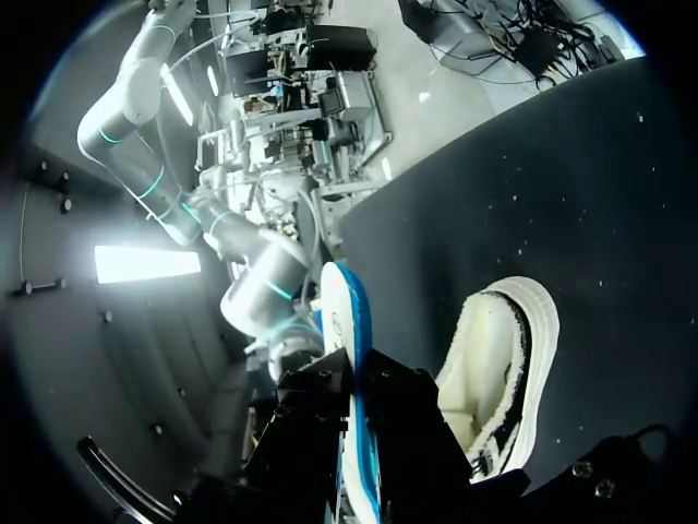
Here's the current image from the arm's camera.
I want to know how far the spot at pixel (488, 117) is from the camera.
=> 72.6 cm from the camera.
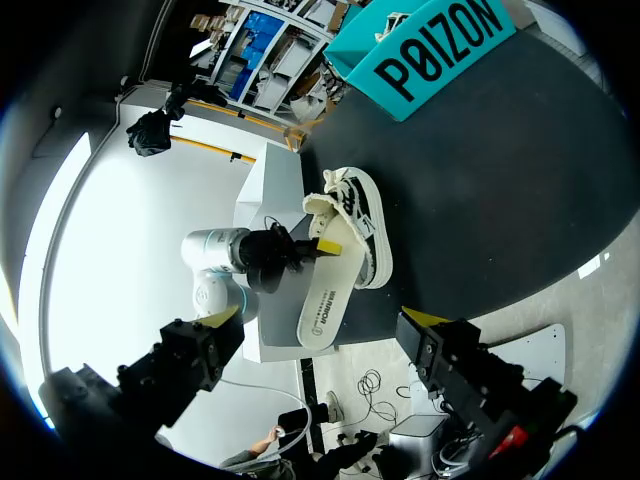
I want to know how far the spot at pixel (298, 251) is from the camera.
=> 36.8 cm from the camera.
